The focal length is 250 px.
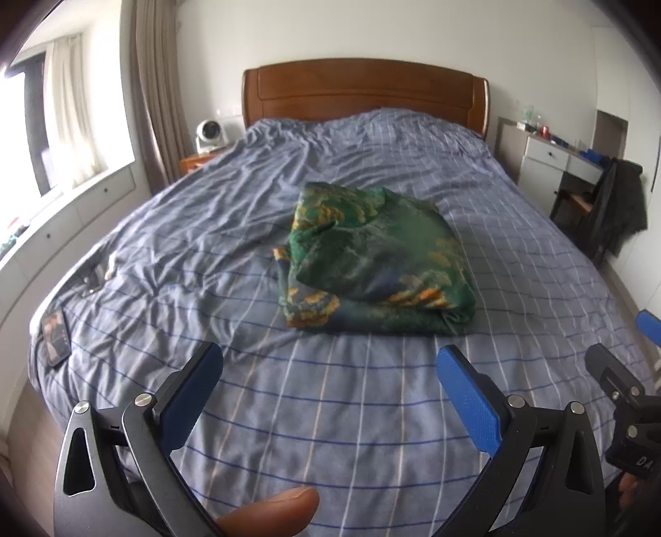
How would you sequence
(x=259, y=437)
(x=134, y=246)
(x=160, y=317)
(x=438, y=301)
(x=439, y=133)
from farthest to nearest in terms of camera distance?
(x=439, y=133) > (x=134, y=246) > (x=160, y=317) > (x=438, y=301) > (x=259, y=437)

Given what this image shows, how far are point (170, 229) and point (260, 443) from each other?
0.623 m

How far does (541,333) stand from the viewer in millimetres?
305

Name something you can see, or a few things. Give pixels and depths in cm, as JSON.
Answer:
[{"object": "garment", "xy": [380, 260], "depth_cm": 30.1}, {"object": "bedcover", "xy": [331, 413], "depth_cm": 24.3}]

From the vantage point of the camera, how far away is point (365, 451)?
212 millimetres

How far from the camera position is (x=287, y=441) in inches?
8.58

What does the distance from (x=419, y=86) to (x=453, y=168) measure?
2.795 ft

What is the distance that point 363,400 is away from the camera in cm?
25.5

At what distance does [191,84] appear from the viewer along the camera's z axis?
1504 mm

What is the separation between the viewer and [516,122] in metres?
1.358

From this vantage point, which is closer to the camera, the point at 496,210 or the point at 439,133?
the point at 496,210

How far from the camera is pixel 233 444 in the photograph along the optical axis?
0.692 ft

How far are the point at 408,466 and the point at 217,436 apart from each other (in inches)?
7.75

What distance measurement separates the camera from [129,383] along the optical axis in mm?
268

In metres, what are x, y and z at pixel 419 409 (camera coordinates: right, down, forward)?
(0.101, 0.145, 0.248)

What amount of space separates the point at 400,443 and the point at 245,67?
2265mm

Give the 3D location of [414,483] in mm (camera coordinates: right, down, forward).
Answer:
(84, 198, 180)

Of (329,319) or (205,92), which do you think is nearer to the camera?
(329,319)
